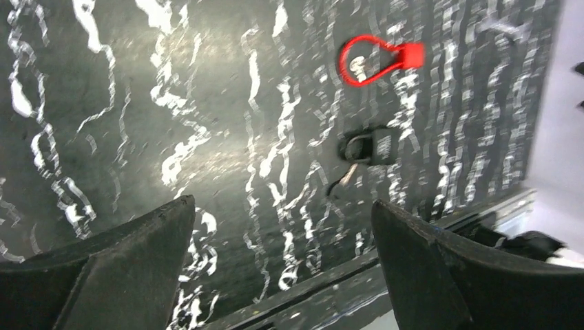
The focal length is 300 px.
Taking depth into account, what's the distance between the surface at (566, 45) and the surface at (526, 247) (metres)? 0.479 metres.
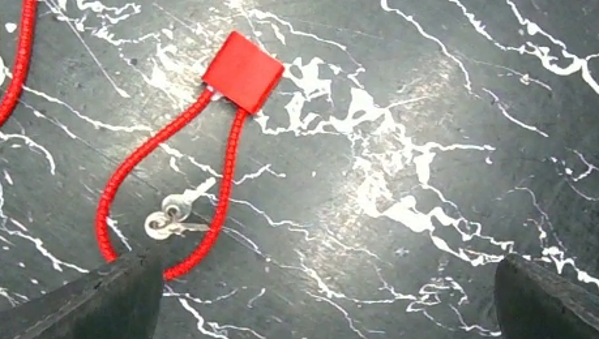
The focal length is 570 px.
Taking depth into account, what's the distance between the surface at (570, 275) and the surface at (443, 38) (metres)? 0.174 metres.
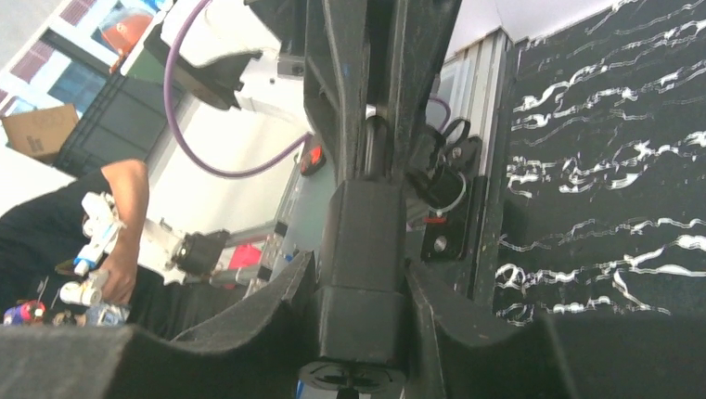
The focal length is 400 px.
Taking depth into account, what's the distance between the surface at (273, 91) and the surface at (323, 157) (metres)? 0.445 metres.
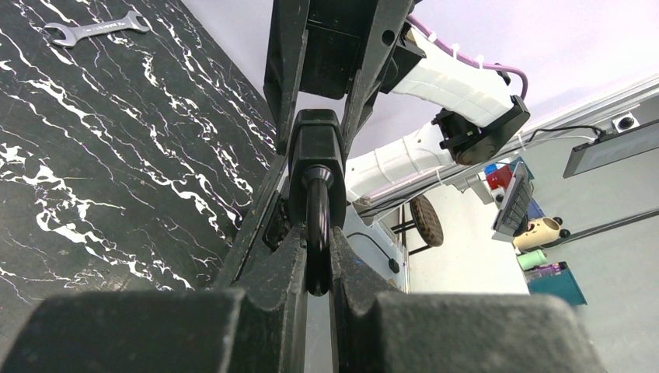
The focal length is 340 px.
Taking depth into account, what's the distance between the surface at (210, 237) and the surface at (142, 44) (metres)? 0.342 metres.
